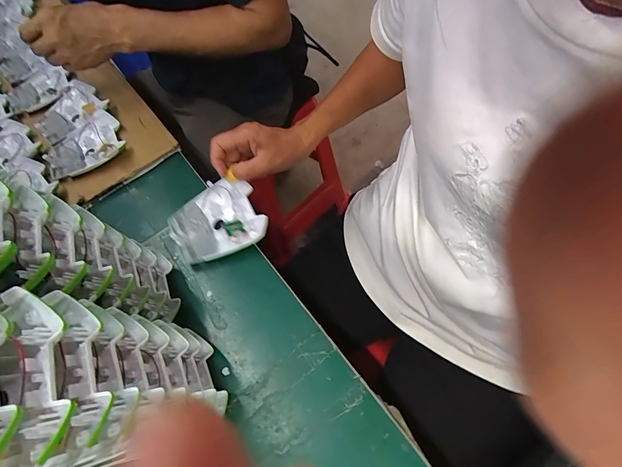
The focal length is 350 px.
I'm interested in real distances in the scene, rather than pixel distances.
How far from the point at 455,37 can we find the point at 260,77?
0.54 metres

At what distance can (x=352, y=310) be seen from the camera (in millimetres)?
571

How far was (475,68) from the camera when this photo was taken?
233 millimetres

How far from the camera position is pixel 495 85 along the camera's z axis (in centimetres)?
22.9

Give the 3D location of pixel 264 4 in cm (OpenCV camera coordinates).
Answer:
(-6.8, -33.4, 50.4)

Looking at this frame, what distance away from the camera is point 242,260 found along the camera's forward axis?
1.379ft

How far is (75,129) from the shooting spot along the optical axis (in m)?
0.55

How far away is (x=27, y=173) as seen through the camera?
0.49 meters

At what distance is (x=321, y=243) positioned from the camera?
59.0 centimetres

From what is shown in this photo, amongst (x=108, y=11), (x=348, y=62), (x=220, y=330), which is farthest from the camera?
(x=348, y=62)

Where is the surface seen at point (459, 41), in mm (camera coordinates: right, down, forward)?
(100, -130, 234)

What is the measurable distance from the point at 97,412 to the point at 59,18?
57.4cm

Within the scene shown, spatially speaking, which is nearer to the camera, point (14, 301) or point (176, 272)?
point (14, 301)

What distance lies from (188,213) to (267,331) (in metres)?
0.18

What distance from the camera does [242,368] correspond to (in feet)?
1.18

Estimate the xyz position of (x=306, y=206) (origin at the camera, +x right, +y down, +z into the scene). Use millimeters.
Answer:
(-17, -88, 1145)

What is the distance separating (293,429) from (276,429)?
17mm

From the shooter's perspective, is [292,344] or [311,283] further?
[311,283]

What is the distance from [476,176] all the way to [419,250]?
156 mm

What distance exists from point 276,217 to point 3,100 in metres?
0.69

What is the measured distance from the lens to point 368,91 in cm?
45.8

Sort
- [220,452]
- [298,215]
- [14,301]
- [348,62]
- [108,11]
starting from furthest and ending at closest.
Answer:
[348,62]
[298,215]
[108,11]
[220,452]
[14,301]

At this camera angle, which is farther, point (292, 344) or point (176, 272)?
point (176, 272)
